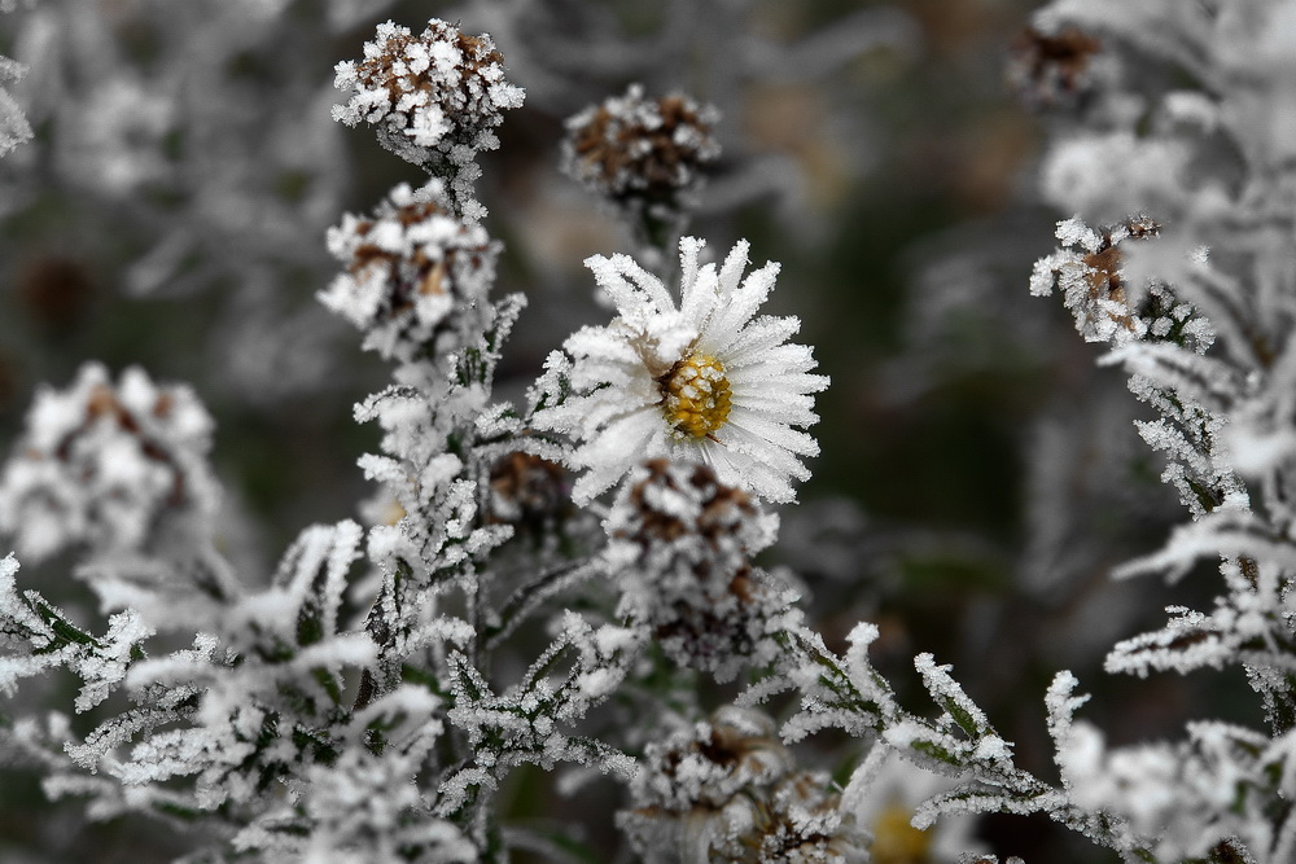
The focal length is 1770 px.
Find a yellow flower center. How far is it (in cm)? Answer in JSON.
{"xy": [696, 395], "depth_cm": 21.1}
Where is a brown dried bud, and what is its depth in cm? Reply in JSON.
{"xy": [640, 147], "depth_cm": 23.6}
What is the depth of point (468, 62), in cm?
19.9
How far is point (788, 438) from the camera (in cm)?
20.9
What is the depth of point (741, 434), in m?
0.214
